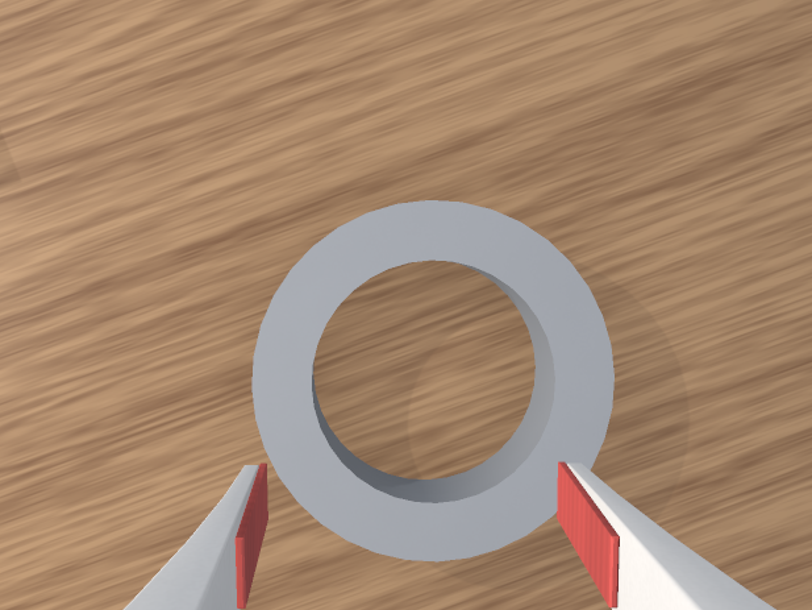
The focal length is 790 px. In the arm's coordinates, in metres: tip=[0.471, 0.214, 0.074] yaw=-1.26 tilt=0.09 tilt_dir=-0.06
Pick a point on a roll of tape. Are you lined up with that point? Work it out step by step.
Roll of tape: at (479, 492)
Where the gripper would land: (376, 379)
Gap right in the image ~ 0.030 m
Gap up in the image ~ -0.033 m
Image right, in the arm's axes = (cos(yaw), sin(yaw)) = (cos(-1.26), sin(-1.26)) = (0.306, -0.952)
Image up, in the arm's axes = (-sin(yaw), cos(yaw)) = (0.952, 0.306)
Move = gap right * image right + gap up * image up = 0.030 * (0.306, -0.952) + (-0.033) * (0.952, 0.306) = (-0.022, -0.039) m
Target = tip + move = (0.471, 0.214) + (-0.022, -0.039) = (0.449, 0.175) m
Distance to move = sqrt((-0.022)**2 + (-0.039)**2) = 0.045 m
Lined up (within 0.02 m)? 0.045 >= 0.02, so no
